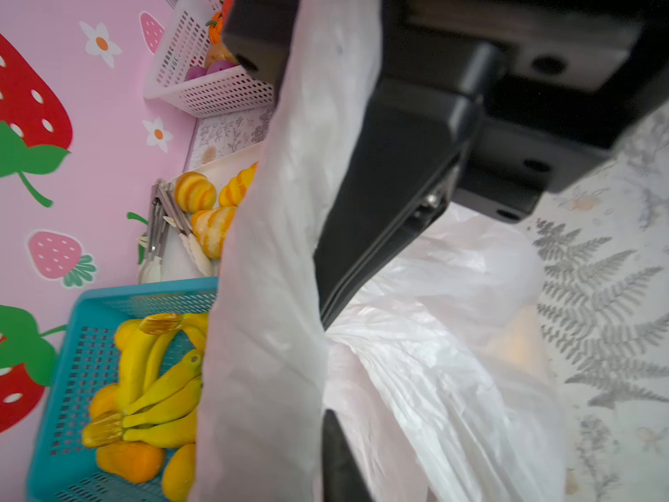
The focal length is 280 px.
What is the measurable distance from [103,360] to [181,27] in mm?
621

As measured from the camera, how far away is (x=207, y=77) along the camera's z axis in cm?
43.1

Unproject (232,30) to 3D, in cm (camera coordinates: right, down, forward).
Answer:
(-2.8, -5.6, 7.6)

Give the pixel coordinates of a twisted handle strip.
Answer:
(271,304)

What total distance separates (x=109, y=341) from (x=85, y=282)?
0.099 metres

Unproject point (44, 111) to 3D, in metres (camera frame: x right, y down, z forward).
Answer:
(-0.433, -0.196, 0.381)

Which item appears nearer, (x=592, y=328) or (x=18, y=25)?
(x=592, y=328)

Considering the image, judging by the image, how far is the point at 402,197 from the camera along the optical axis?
65 mm

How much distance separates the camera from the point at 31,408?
0.347m

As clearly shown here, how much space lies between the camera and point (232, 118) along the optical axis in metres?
0.547

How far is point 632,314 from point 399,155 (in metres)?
0.309

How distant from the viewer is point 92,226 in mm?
430

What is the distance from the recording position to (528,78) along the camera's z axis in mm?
66

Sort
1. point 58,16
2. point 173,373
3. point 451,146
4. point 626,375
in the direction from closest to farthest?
point 451,146 < point 626,375 < point 173,373 < point 58,16

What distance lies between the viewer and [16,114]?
352mm

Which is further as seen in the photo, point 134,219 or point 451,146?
point 134,219

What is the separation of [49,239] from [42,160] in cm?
10.9

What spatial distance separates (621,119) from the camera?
6.5cm
